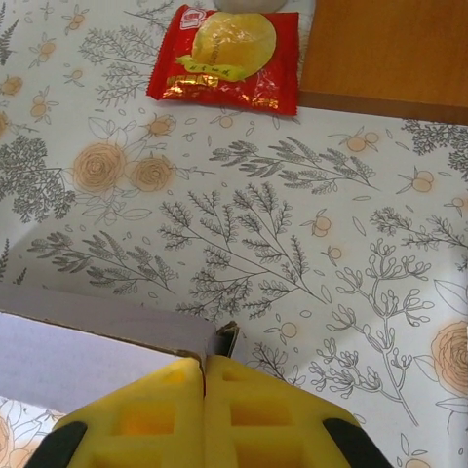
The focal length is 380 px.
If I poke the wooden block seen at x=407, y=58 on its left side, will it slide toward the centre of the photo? No.
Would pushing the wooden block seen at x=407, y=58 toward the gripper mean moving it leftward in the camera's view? Yes.
